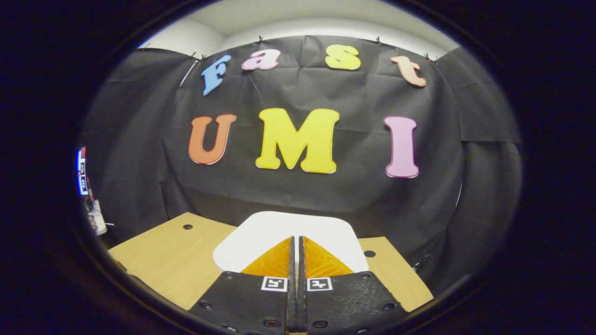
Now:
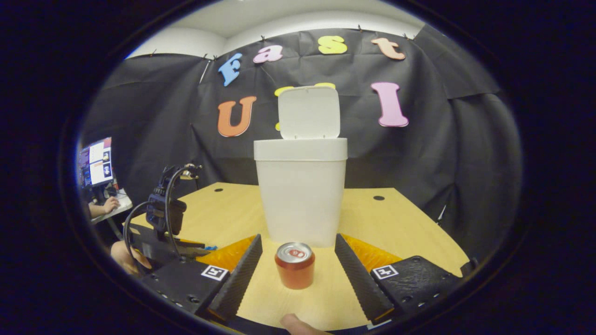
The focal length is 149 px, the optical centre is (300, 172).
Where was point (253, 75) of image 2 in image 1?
[238, 86]
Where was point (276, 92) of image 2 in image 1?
[262, 113]
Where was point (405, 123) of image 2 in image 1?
[415, 173]
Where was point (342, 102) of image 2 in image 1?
[344, 138]
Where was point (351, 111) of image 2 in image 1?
[354, 152]
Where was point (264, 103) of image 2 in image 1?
[245, 127]
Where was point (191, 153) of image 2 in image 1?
[159, 173]
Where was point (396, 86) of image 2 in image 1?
[413, 124]
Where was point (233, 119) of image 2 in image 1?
[206, 142]
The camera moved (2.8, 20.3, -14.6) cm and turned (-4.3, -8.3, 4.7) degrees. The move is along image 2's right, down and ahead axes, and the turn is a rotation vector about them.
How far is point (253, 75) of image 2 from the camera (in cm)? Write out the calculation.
Match in image 1: (238, 86)
Lens distortion: too large to triangulate
Depth ≈ 78.4 cm
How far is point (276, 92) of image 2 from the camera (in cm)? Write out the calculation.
Match in image 1: (262, 113)
Lens distortion: too large to triangulate
Depth ≈ 77.6 cm
